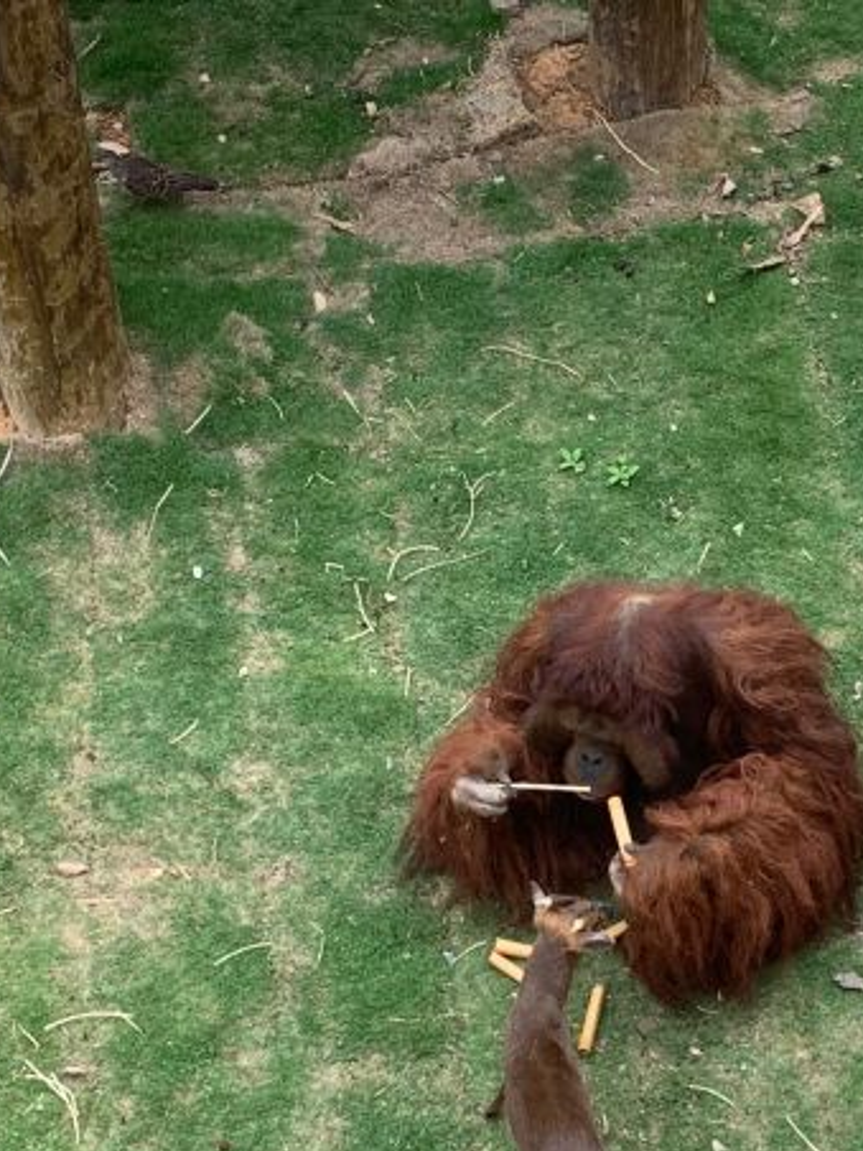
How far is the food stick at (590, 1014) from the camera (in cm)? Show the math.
Opposite edges: (600, 983), (583, 1056)
True size ≈ 16.0 cm
Apparent size = sqrt((600 - 583)^2 + (1056 - 983)^2) = 75 px
Focal length ≈ 1840 px
Depth = focal length * true size / apparent size = 1840 * 16.0 / 75 = 392.5 cm
